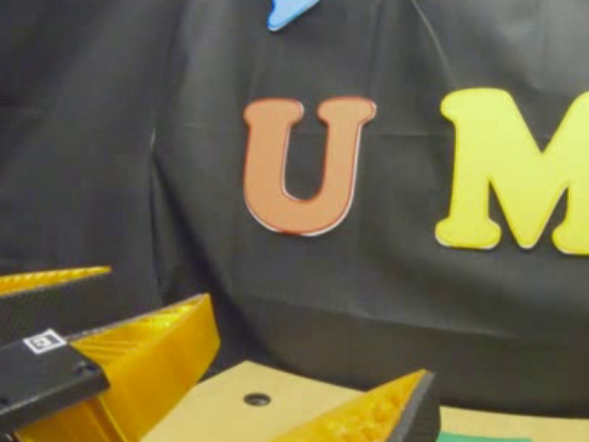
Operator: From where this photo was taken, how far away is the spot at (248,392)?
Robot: 86.8 cm
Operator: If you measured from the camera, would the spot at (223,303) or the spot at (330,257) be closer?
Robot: the spot at (330,257)
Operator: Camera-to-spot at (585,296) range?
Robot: 62.3 cm
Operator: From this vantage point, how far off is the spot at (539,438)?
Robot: 62.2 cm
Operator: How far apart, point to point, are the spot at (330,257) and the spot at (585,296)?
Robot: 46.2 cm
